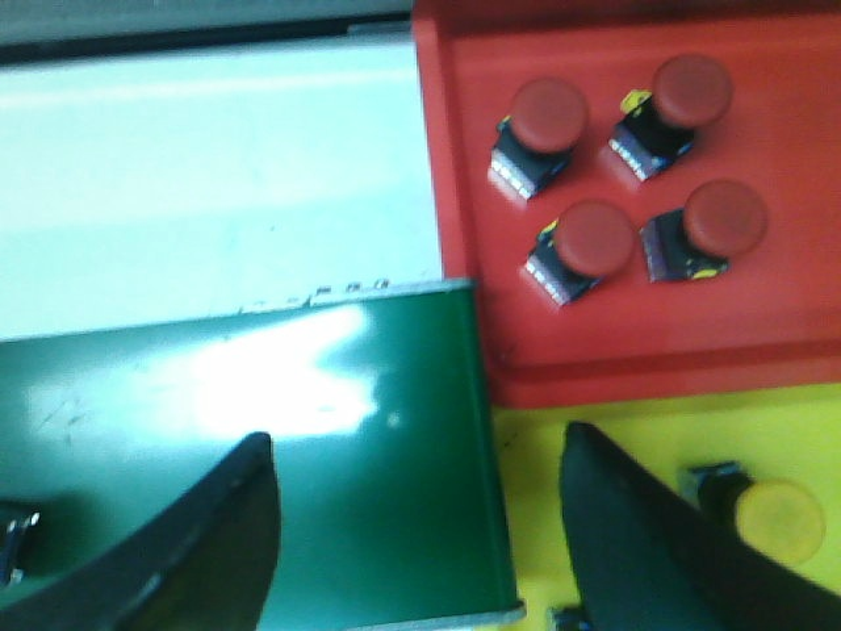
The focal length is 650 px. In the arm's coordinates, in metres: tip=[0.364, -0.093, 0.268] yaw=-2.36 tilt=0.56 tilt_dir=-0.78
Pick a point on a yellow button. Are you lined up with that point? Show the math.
Yellow button: pixel (778, 513)
Where the gripper would land: (434, 452)
Offset right in the image ≈ 0.147 m
Offset up in the image ≈ -0.029 m
Image right, in the arm's axes = (cos(yaw), sin(yaw)) = (cos(-2.36), sin(-2.36)) = (-0.710, -0.704)
Image up, in the arm's axes = (-sin(yaw), cos(yaw)) = (0.704, -0.710)
Move = offset right × image right + offset up × image up = 0.147 × (-0.710, -0.704) + (-0.029) × (0.704, -0.710) = (-0.125, -0.083) m
New position = tip + move = (0.364, -0.093) + (-0.125, -0.083) = (0.239, -0.176) m
Distance to move = √((-0.125)² + (-0.083)²) = 0.150 m
Lined up (within 0.02 m)? 0.150 ≥ 0.02, so no
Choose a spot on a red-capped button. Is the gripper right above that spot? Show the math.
Red-capped button: pixel (547, 108)
Where the gripper would land: (434, 452)
Offset right in the image ≈ 0.058 m
Offset up in the image ≈ 0.158 m
Image right, in the arm's axes = (cos(yaw), sin(yaw)) = (cos(-2.36), sin(-2.36)) = (-0.710, -0.704)
Image up, in the arm's axes = (-sin(yaw), cos(yaw)) = (0.704, -0.710)
Move = offset right × image right + offset up × image up = 0.058 × (-0.710, -0.704) + 0.158 × (0.704, -0.710) = (0.070, -0.153) m
New position = tip + move = (0.364, -0.093) + (0.070, -0.153) = (0.434, -0.246) m
Distance to move = √(0.070² + (-0.153)²) = 0.168 m
Lined up (within 0.02 m)? 0.168 ≥ 0.02, so no
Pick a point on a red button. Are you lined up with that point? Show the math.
Red button: pixel (594, 233)
Where the gripper would land: (434, 452)
Offset right in the image ≈ 0.076 m
Offset up in the image ≈ 0.096 m
Image right, in the arm's axes = (cos(yaw), sin(yaw)) = (cos(-2.36), sin(-2.36)) = (-0.710, -0.704)
Image up, in the arm's axes = (-sin(yaw), cos(yaw)) = (0.704, -0.710)
Move = offset right × image right + offset up × image up = 0.076 × (-0.710, -0.704) + 0.096 × (0.704, -0.710) = (0.014, -0.122) m
New position = tip + move = (0.364, -0.093) + (0.014, -0.122) = (0.378, -0.215) m
Distance to move = √(0.014² + (-0.122)²) = 0.123 m
Lined up (within 0.02 m)? 0.123 ≥ 0.02, so no
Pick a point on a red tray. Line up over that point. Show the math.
Red tray: pixel (760, 325)
Where the gripper would land: (434, 452)
Offset right in the image ≈ 0.184 m
Offset up in the image ≈ 0.064 m
Image right, in the arm's axes = (cos(yaw), sin(yaw)) = (cos(-2.36), sin(-2.36)) = (-0.710, -0.704)
Image up, in the arm's axes = (-sin(yaw), cos(yaw)) = (0.704, -0.710)
Move = offset right × image right + offset up × image up = 0.184 × (-0.710, -0.704) + 0.064 × (0.704, -0.710) = (-0.086, -0.175) m
New position = tip + move = (0.364, -0.093) + (-0.086, -0.175) = (0.278, -0.268) m
Distance to move = √((-0.086)² + (-0.175)²) = 0.195 m
Lined up to begin with (within 0.02 m)? 0.195 ≥ 0.02, so no
